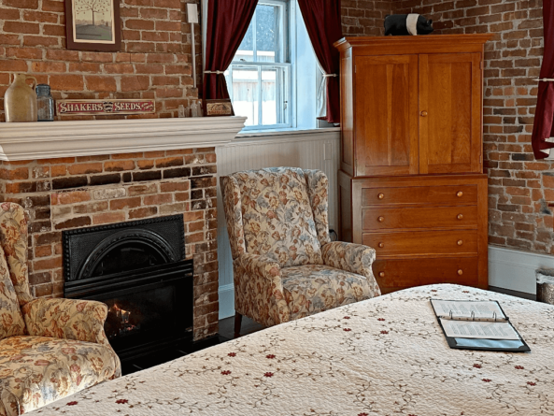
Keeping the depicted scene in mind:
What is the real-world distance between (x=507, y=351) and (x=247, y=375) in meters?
0.88

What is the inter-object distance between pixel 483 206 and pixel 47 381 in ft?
12.1

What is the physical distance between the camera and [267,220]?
467 cm

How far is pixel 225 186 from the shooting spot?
459 cm

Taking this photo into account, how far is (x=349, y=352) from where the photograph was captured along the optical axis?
2.37 m

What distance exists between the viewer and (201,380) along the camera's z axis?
2176 mm

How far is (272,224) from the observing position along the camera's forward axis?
468cm

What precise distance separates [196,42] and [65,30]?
1199mm

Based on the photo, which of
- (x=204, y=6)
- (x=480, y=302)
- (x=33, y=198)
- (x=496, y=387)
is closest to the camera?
(x=496, y=387)

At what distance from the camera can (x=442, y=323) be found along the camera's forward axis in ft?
8.65

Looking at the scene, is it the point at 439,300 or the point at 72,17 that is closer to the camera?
the point at 439,300

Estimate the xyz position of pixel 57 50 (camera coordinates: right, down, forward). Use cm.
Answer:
(-121, -87, 386)

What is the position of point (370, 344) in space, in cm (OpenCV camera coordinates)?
(33, 48, 244)

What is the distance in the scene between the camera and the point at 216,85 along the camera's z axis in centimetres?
491

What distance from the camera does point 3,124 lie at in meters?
3.46

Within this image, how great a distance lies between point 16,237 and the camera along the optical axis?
3412mm

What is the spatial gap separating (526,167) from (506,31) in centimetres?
110

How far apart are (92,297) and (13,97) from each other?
47.4 inches

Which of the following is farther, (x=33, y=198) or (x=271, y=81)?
(x=271, y=81)

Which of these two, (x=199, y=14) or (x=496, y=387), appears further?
(x=199, y=14)

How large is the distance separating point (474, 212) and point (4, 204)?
348 centimetres

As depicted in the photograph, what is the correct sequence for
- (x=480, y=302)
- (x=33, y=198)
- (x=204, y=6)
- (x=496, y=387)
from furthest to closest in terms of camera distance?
(x=204, y=6) → (x=33, y=198) → (x=480, y=302) → (x=496, y=387)

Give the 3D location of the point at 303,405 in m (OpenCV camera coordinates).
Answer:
(0.07, 0.56, 1.97)
